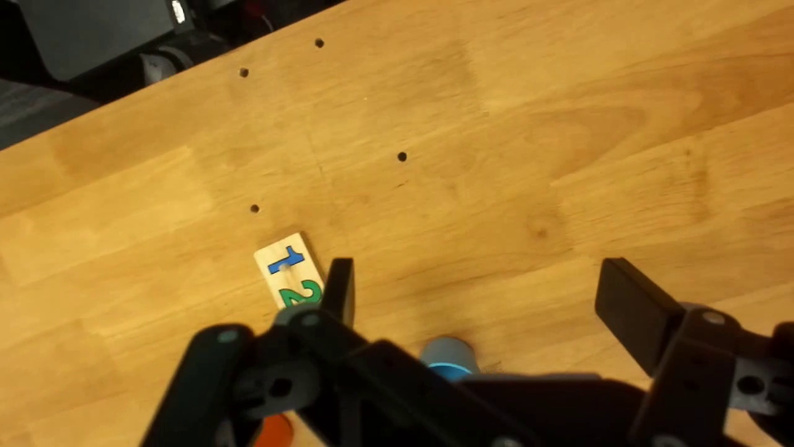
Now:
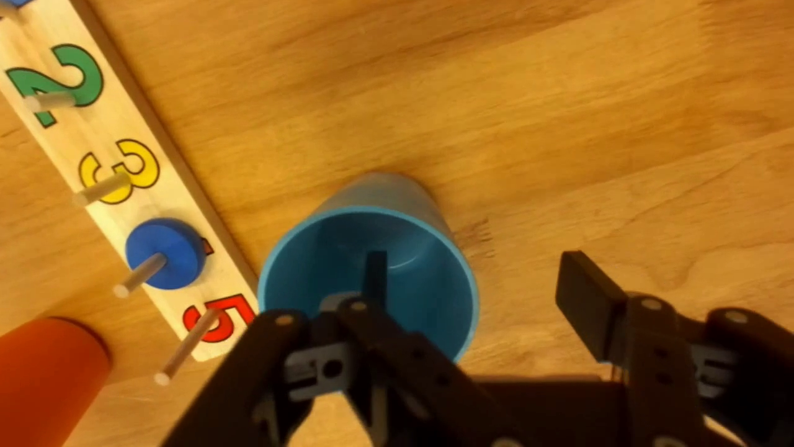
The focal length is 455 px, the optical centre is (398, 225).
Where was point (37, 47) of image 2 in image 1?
[295, 280]
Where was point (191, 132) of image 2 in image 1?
[355, 315]
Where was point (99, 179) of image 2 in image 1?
hidden
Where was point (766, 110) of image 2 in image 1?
hidden
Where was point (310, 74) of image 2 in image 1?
[413, 291]
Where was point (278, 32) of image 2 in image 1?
[400, 273]
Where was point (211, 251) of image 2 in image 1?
hidden
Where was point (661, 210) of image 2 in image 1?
[590, 358]
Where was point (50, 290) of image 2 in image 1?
hidden
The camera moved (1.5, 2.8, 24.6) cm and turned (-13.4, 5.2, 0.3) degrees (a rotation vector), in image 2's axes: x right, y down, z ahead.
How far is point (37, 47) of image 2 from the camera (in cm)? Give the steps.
Same point in image 1: (295, 280)
Lens distortion: small
With the camera's turn undone = (295, 280) rotated by (13.4, -5.2, -0.3) degrees = (251, 174)
Parallax in x = 251 - 37 = 214 px
Pixels from centre = 251 - 398 = -147 px
Depth = (focal length * move right - pixels from centre * move ahead) / parallax = (455 * 1.5 - (-147) * 24.6) / 214 = (682.5 - (-3616.2)) / 214 = 4298.7 / 214 = 20.1 cm
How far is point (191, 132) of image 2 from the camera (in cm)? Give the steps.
Same point in image 1: (355, 315)
Lens distortion: small
With the camera's turn undone = (355, 315) rotated by (13.4, -5.2, -0.3) degrees = (314, 208)
Parallax in x = 314 - 191 = 123 px
Pixels from centre = 314 - 398 = -84 px
Depth = (focal length * move right - pixels from centre * move ahead) / parallax = (455 * 1.5 - (-84) * 24.6) / 123 = (682.5 - (-2066.4)) / 123 = 2748.9 / 123 = 22.3 cm
